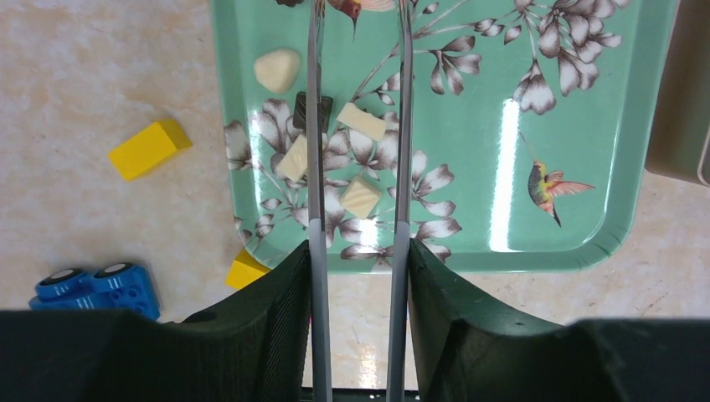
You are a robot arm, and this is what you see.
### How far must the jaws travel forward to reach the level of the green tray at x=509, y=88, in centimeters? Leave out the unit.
15.3

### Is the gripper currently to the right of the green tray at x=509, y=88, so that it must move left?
No.

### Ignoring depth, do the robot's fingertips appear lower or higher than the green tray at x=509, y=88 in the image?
Lower.

